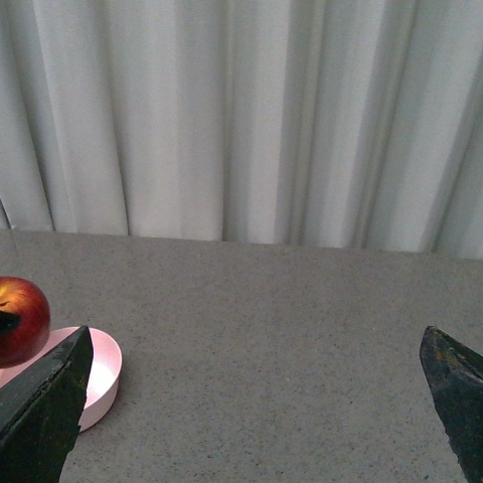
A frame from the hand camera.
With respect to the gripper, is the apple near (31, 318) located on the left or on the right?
My answer: left.

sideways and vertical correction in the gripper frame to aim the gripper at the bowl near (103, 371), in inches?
The gripper should go 5.2 inches left and 10.5 inches down.

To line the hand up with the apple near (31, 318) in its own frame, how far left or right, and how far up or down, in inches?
You'd move 6.8 inches left and 6.4 inches down.

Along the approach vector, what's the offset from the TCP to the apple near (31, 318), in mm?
Looks like 198 millimetres.

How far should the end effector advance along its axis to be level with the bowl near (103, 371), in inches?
Approximately 9.1 inches.

